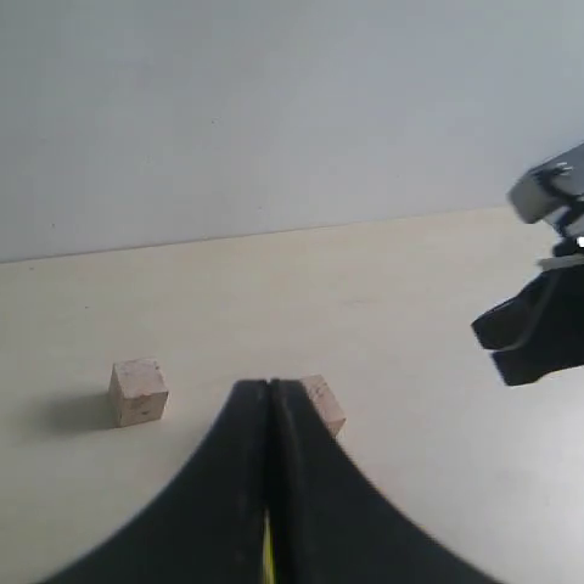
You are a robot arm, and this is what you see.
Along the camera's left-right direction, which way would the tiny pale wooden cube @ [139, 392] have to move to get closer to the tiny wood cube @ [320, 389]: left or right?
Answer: Right
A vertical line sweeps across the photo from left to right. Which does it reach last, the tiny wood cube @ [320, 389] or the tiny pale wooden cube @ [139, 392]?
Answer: The tiny wood cube
